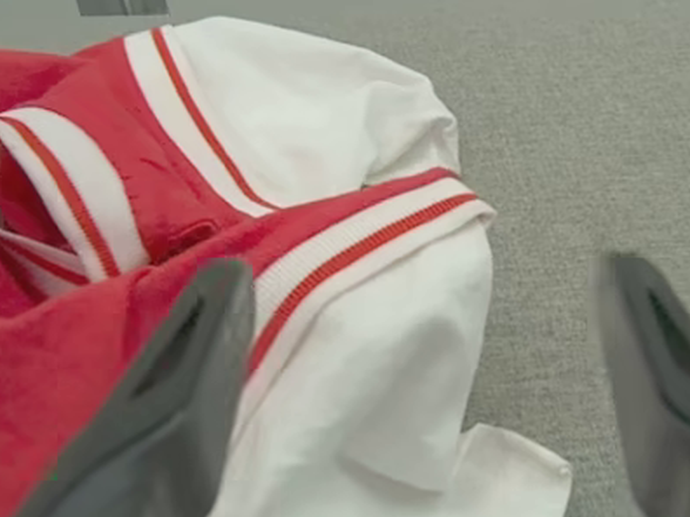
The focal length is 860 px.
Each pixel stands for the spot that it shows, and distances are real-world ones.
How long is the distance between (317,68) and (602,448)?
0.158 m

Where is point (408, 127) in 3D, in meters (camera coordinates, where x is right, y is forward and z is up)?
(0.021, 0.283, 0.043)

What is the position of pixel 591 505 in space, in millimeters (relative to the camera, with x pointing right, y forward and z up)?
(57, 200, -58)

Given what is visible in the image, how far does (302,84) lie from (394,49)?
108 millimetres

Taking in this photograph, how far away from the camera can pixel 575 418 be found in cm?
21.8

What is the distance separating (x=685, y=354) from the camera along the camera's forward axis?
3.41 inches

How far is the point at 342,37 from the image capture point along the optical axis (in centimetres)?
40.4

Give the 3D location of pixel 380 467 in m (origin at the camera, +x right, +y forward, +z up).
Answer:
(0.008, 0.186, -0.045)

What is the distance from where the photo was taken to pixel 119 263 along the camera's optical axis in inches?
8.18

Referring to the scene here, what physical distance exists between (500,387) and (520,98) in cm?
15.7

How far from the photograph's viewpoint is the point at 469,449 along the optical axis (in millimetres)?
207

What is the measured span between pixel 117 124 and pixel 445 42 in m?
0.194

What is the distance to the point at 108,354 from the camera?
0.171 m

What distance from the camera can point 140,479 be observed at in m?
0.079

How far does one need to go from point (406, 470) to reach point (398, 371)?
0.085 ft

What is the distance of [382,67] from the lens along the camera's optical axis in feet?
0.972

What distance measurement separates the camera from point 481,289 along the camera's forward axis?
0.183 metres
